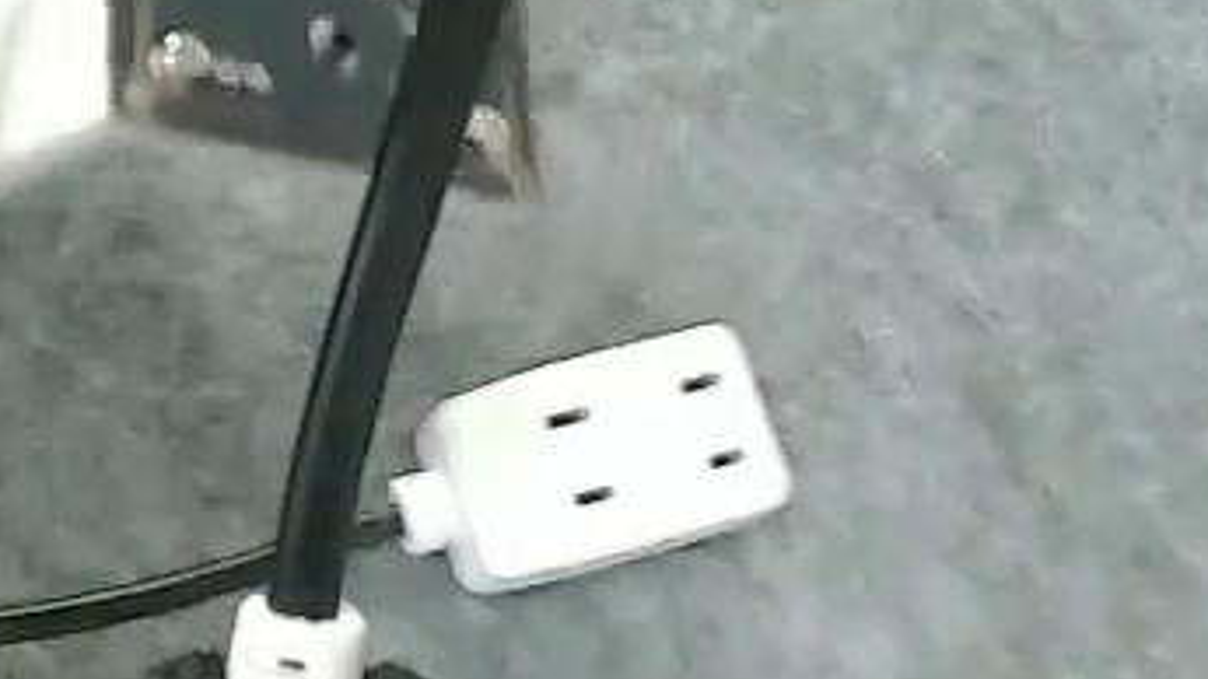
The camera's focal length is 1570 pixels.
Along its longest axis, the white outlet socket at pixel (604, 460) measures 57 millimetres.
The white outlet socket at pixel (604, 460) is approximately 31 millimetres in width.
From the lens, the white outlet socket at pixel (604, 460) is about 229 millimetres away.
